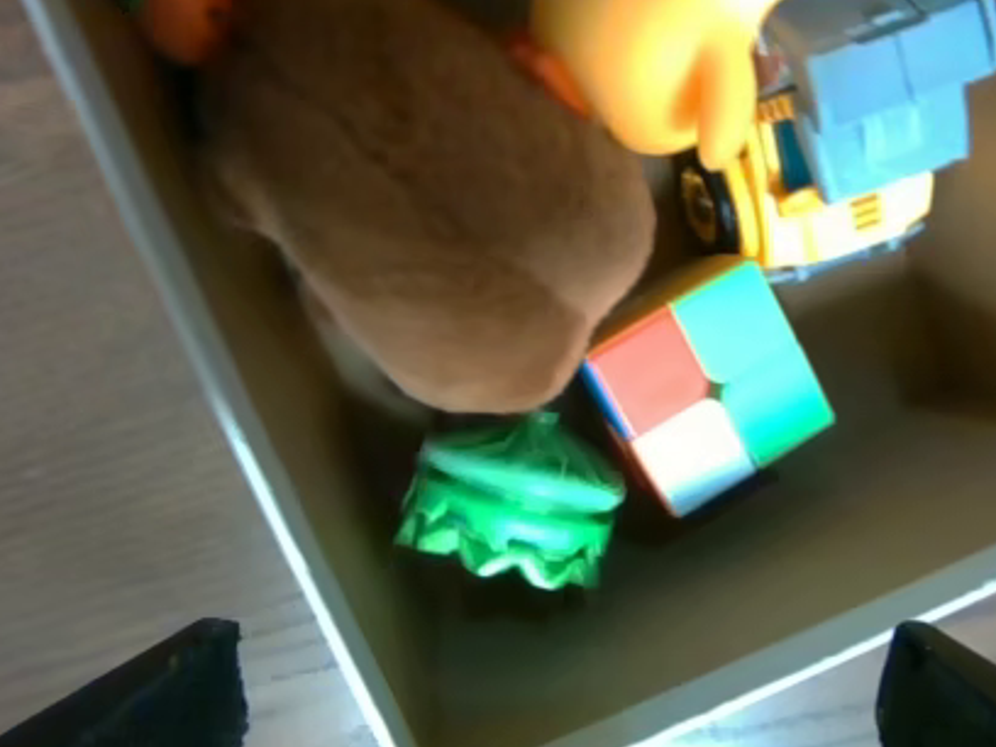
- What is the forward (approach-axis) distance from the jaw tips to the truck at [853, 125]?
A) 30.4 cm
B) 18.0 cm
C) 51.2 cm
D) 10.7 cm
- D
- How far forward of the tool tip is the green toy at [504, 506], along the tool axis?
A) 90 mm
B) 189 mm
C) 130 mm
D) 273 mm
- A
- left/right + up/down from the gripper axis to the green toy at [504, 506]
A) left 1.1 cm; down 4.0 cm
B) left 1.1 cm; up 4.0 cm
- A
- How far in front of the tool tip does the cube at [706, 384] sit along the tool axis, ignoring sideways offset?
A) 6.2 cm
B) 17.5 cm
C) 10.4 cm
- C
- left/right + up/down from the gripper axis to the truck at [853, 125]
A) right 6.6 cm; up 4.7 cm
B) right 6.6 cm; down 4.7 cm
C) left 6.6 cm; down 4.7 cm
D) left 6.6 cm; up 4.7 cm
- A
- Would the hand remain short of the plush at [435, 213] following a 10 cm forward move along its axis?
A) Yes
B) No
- B
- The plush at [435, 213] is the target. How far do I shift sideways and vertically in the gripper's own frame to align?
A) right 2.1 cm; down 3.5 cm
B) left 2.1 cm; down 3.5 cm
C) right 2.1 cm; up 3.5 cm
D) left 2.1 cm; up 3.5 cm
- D
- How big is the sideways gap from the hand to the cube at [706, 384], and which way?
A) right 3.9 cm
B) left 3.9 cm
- A
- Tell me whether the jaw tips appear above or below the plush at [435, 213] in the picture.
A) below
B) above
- A
